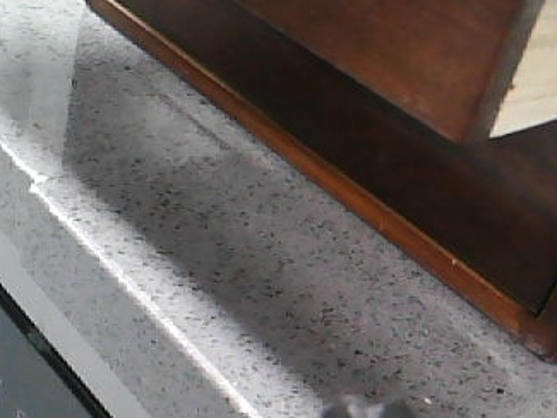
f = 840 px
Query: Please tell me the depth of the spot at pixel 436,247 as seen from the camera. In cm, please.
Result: 34.9
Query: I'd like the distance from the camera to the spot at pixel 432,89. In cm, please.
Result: 19.6
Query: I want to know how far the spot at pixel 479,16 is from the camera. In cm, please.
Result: 18.4
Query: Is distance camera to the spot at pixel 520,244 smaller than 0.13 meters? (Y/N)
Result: N
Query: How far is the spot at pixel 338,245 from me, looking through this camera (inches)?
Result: 14.1
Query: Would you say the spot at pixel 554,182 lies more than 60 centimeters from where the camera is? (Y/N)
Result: N
